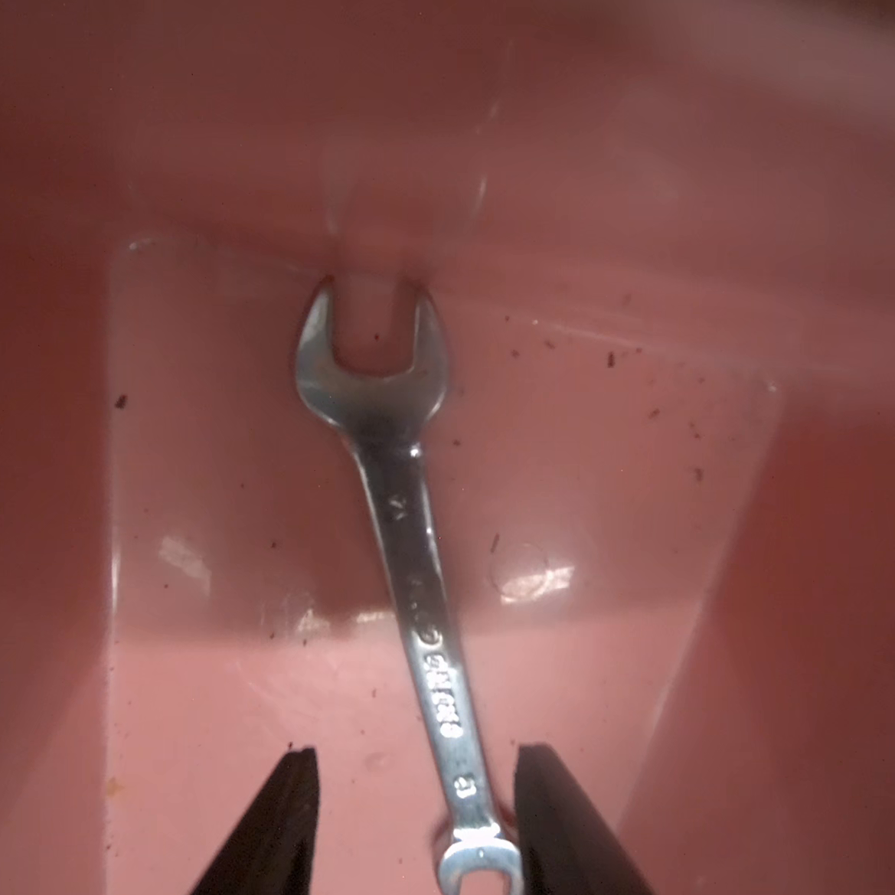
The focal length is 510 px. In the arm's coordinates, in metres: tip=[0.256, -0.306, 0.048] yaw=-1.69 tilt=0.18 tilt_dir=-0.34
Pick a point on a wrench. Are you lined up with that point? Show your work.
Wrench: at (413, 556)
Spot straight below the gripper: (421, 654)
Gap right in the picture ≈ -0.002 m
Gap up in the picture ≈ 0.024 m
Picture right, in the arm's axes = (cos(yaw), sin(yaw)) = (cos(-1.69), sin(-1.69)) = (-0.119, -0.993)
Picture up, in the arm's axes = (-sin(yaw), cos(yaw)) = (0.993, -0.119)
Move = gap right × picture right + gap up × picture up = -0.002 × (-0.119, -0.993) + 0.024 × (0.993, -0.119) = (0.024, -0.001) m
New position = tip + move = (0.256, -0.306) + (0.024, -0.001) = (0.280, -0.307) m
Length of the move = √(0.024² + (-0.001)²) = 0.024 m
Lined up (within 0.02 m)? 0.024 ≥ 0.02, so no
